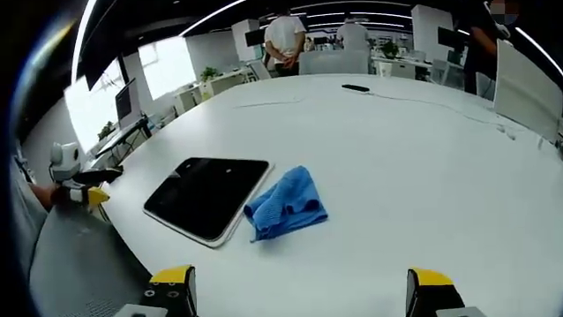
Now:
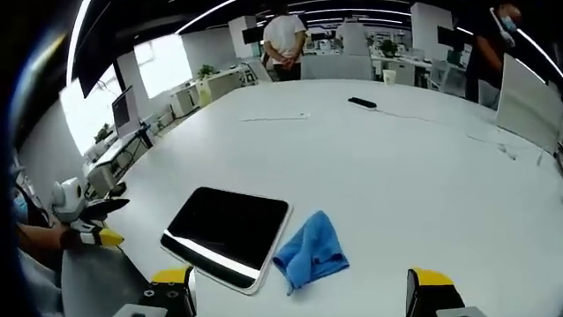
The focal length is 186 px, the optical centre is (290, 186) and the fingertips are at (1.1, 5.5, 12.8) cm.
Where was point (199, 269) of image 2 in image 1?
[173, 226]
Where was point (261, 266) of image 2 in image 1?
[231, 219]
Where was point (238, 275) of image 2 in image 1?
[207, 227]
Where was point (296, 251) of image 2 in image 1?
[266, 198]
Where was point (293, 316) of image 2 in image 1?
[258, 272]
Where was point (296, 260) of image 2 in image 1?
[265, 204]
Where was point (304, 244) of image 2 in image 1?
[276, 190]
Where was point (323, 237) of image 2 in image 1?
[299, 186]
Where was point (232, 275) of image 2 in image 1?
[201, 229]
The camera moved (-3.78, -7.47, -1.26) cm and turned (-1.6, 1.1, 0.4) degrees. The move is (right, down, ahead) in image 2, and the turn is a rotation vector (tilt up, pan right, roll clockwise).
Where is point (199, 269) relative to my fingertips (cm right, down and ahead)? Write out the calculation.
In image 1: (173, 226)
Lens distortion: too large to triangulate
Depth ≈ 24.0 cm
Right of the camera ≈ -13.9 cm
Down from the camera ≈ 12.8 cm
From the fingertips = (right, down, depth) - fingertips = (-13.9, 12.8, 24.0) - (1.1, 5.5, 12.8) = (-15.0, 7.3, 11.2) cm
Would closing now pinch that exact spot? no
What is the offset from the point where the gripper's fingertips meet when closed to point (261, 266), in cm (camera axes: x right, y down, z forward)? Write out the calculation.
In image 1: (231, 219)
Lens distortion: too large to triangulate
Depth ≈ 23.3 cm
Right of the camera ≈ -3.9 cm
Down from the camera ≈ 10.8 cm
From the fingertips = (right, down, depth) - fingertips = (-3.9, 10.8, 23.3) - (1.1, 5.5, 12.8) = (-5.0, 5.3, 10.5) cm
Would closing now pinch that exact spot? no
